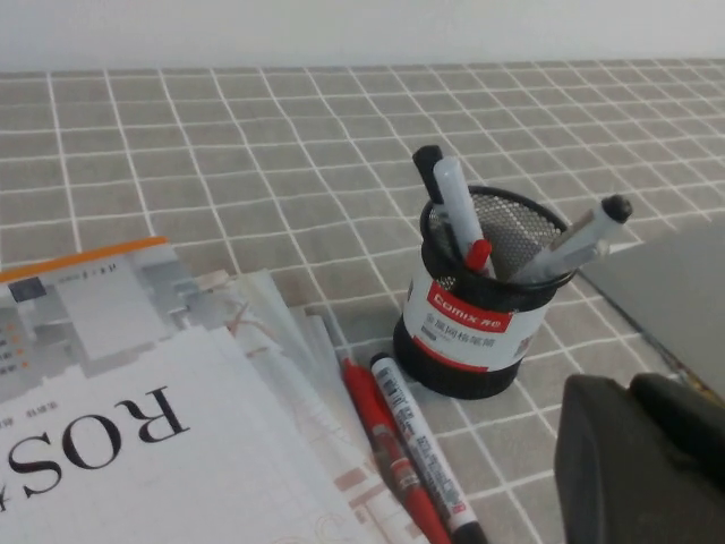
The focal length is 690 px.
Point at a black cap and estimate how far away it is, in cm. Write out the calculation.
Location: (615, 204)
Edges: (608, 197), (628, 217)
Size in the image = sqrt((628 - 608)**2 + (217 - 197)**2) = 28 px
True size ~ 1.4 cm
Depth = focal length * true size / size in the image = 690 * 1.4 / 28 = 34.5 cm
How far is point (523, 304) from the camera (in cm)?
37.3
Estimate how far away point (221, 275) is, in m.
0.443
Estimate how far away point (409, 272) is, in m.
0.530
